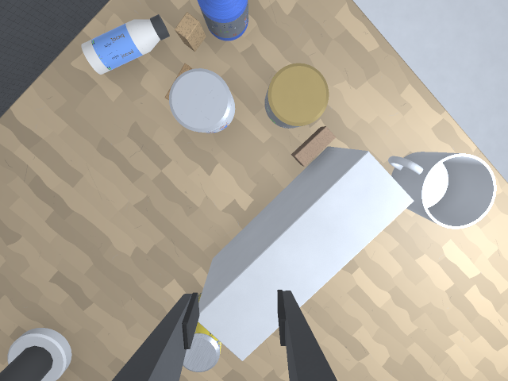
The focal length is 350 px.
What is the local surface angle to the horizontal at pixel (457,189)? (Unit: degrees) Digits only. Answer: 89
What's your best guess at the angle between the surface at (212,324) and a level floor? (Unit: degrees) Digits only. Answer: 0
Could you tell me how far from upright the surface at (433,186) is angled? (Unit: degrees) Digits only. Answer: 90
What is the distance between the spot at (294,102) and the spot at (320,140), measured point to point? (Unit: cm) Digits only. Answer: 9
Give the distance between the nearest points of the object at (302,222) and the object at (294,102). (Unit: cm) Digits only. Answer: 5
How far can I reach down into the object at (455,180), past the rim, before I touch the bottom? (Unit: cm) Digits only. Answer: 10
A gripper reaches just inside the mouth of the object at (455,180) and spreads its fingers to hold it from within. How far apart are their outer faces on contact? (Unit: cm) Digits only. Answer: 9
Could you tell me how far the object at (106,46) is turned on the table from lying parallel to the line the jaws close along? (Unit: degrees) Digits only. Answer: 23
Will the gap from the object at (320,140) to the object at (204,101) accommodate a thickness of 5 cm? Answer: yes
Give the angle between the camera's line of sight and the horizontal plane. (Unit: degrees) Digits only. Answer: 81
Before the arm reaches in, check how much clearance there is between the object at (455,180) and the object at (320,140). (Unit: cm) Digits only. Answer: 8
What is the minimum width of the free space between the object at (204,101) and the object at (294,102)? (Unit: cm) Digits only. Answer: 4
